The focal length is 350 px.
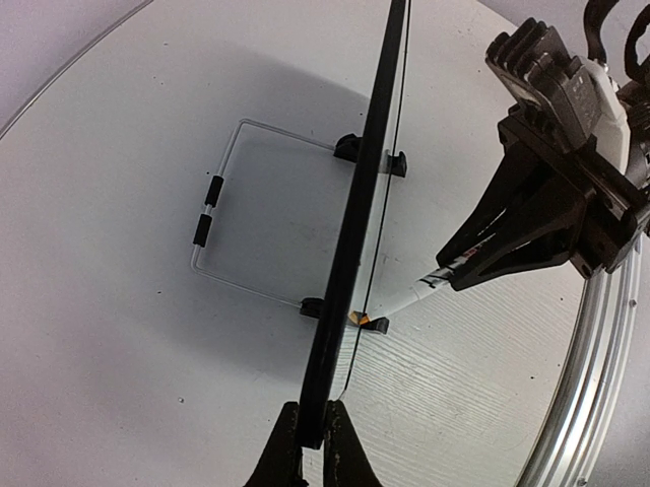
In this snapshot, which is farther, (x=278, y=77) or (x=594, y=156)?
(x=278, y=77)

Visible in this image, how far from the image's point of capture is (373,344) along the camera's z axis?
28.6 cm

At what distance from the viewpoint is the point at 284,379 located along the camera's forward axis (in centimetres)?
26.6

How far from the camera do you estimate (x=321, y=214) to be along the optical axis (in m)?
0.316

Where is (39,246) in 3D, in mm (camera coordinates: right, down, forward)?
(-273, 9, 265)

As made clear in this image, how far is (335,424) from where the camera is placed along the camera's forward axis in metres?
0.077

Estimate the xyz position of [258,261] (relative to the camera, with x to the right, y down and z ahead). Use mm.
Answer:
(-50, 21, 294)

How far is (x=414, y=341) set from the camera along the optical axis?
0.954 feet

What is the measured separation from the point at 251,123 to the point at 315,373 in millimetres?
310

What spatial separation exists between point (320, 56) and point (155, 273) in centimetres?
30.8

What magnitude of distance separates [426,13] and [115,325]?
587mm

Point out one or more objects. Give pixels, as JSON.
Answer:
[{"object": "bent wire stand", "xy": [214, 192]}, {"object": "white marker", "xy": [406, 296]}]

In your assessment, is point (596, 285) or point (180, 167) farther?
point (596, 285)

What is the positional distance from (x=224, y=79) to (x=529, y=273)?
1.318 ft

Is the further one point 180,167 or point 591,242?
point 180,167

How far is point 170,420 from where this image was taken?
0.790 ft

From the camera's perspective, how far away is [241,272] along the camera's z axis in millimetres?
289

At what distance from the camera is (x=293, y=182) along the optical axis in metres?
0.322
